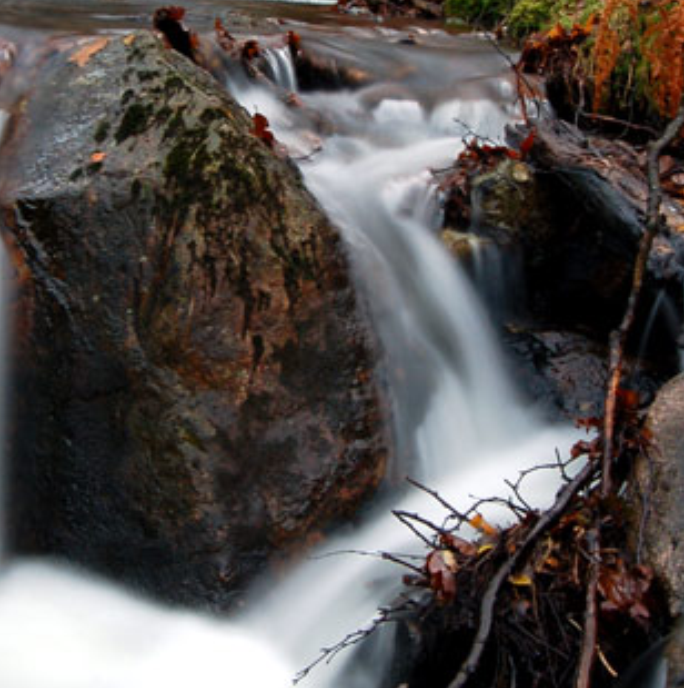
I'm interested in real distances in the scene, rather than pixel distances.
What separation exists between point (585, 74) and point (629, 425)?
108 inches

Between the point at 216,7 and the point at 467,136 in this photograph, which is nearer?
the point at 467,136

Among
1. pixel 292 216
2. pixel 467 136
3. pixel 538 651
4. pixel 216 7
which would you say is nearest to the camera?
pixel 538 651

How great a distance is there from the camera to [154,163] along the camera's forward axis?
3971 millimetres

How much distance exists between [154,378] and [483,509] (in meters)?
1.42

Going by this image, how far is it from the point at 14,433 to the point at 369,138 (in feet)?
8.78

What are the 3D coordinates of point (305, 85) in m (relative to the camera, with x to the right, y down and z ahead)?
(-0.21, -1.51, 6.26)

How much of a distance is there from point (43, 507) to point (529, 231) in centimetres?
259

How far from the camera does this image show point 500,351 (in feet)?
16.6

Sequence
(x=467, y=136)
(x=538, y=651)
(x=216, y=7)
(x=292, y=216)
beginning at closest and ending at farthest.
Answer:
(x=538, y=651)
(x=292, y=216)
(x=467, y=136)
(x=216, y=7)

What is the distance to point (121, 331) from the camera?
154 inches

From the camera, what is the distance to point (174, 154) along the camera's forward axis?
3.99 m

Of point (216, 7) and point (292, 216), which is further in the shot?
point (216, 7)

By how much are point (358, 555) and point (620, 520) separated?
3.21 ft

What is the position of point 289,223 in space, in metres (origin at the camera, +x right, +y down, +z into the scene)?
(-0.20, -0.47, 4.16)

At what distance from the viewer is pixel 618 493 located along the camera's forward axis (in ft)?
12.8

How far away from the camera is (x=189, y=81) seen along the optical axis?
4.22 m

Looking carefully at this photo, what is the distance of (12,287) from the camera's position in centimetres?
414

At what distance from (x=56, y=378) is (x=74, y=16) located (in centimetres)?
349

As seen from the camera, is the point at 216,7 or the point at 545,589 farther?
the point at 216,7

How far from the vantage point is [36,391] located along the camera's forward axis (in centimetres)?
409

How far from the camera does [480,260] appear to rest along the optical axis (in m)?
5.19

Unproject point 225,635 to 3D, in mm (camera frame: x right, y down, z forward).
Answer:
(-416, 1024, 3910)
